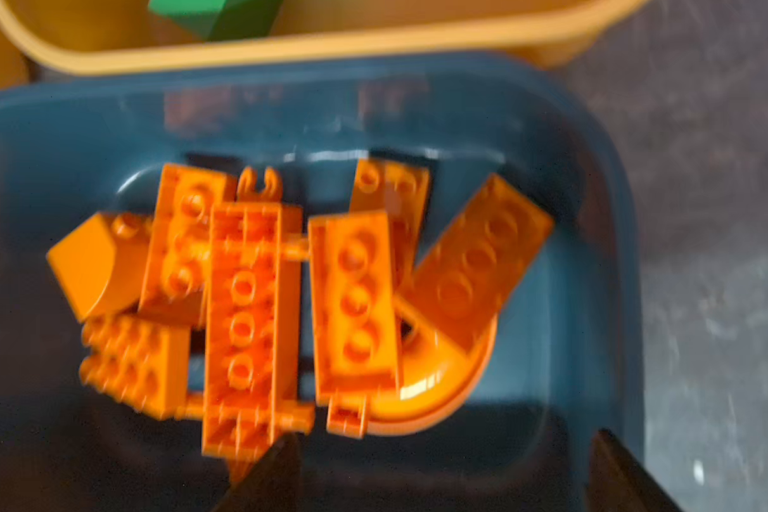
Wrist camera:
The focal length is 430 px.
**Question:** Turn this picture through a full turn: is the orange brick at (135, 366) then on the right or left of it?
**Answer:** left

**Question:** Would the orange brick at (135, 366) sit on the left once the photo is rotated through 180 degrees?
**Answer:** no

